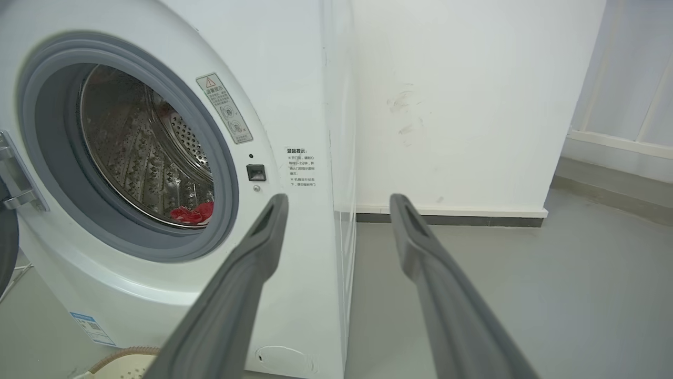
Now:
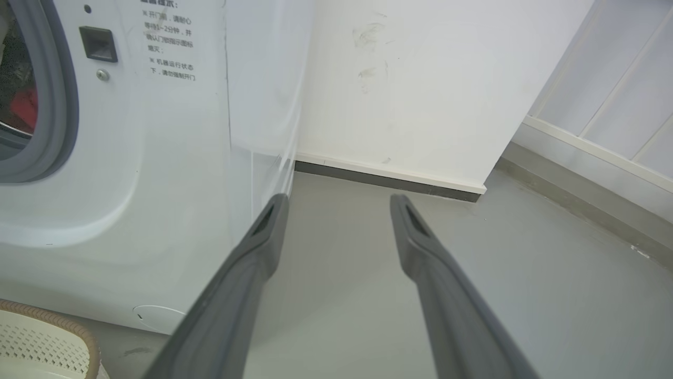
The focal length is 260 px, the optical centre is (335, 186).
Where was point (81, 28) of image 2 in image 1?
[247, 166]
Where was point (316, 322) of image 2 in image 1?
[401, 358]
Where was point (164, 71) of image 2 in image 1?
[298, 184]
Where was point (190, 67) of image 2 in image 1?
[313, 179]
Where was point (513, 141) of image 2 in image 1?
[567, 157]
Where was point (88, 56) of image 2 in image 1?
[249, 179]
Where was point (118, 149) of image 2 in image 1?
hidden
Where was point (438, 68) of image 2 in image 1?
[469, 113]
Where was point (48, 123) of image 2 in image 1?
[219, 219]
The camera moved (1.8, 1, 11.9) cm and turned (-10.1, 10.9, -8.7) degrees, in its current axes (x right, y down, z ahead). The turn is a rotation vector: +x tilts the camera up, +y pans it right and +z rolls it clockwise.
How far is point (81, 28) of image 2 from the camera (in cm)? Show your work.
In image 1: (247, 166)
Lens distortion: too large to triangulate
Depth ≈ 17.3 cm
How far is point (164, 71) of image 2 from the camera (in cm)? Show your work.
In image 1: (298, 184)
Lens distortion: small
Without the rotation = (298, 184) rotated by (10.1, -10.9, 8.7) degrees = (249, 127)
Shift in x = 249 − 164 = 85 px
Pixels from centre = 249 − 335 = -86 px
Depth = (focal length × move right − pixels from centre × move ahead) / shift = (260 × 1.8 − (-86) × 11.9) / 85 = (468 − (-1023.4)) / 85 = 1491.4 / 85 = 17.5 cm
